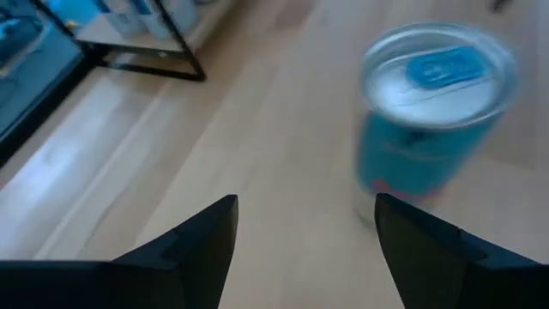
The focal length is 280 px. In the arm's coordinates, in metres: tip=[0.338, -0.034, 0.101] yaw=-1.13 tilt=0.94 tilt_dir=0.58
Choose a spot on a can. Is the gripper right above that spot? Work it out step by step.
Can: pixel (433, 112)
Spot straight below the gripper: (320, 265)
Gap right in the image: about 0.052 m
Gap up in the image: about 0.025 m
Image right, in the arm's axes = (cos(yaw), sin(yaw)) = (cos(-1.13), sin(-1.13)) = (0.427, -0.904)
Image up, in the arm's axes = (-sin(yaw), cos(yaw)) = (0.904, 0.427)
Move = gap right * image right + gap up * image up = 0.052 * (0.427, -0.904) + 0.025 * (0.904, 0.427) = (0.045, -0.036) m
Target = tip + move = (0.338, -0.034) + (0.045, -0.036) = (0.383, -0.070) m
Length of the move = sqrt(0.045^2 + (-0.036)^2) = 0.058 m
Lined up (within 0.02 m)? 0.058 >= 0.02, so no
